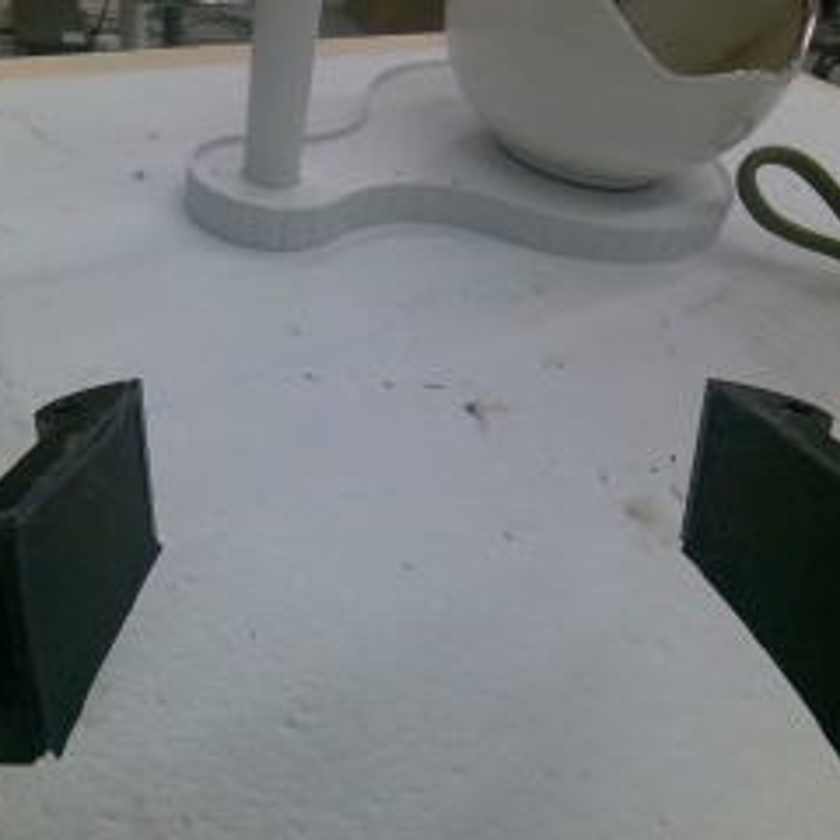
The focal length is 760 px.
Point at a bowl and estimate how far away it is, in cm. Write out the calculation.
Pixel: (617, 89)
Opposite edges: (463, 94), (782, 94)
Apparent size = 782 − 463 = 319 px
Real size ≈ 11.4 cm
Distance from the camera = focal length × real size ÷ apparent size = 760 × 11.4 ÷ 319 = 27.2 cm
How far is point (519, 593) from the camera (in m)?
0.173
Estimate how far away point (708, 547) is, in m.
0.102
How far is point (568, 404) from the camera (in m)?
0.226
